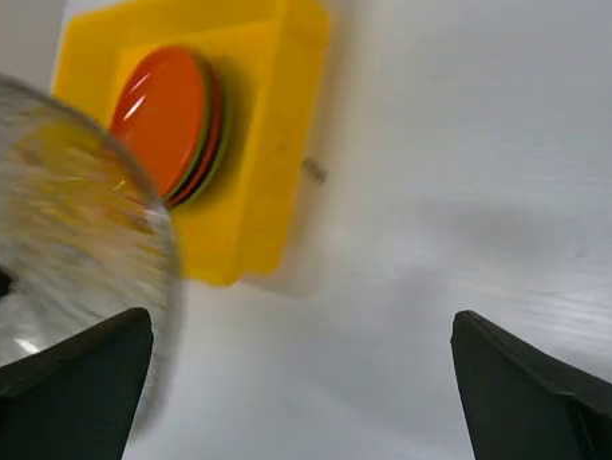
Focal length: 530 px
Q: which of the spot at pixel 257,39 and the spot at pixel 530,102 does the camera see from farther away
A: the spot at pixel 257,39
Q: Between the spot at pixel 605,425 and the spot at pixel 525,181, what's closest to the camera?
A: the spot at pixel 605,425
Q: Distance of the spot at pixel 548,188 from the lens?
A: 29.4 cm
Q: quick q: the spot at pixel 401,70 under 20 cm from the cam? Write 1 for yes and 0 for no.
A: 0
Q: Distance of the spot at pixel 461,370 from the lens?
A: 13.7 cm
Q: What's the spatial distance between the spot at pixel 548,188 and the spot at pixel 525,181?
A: 1.4 cm
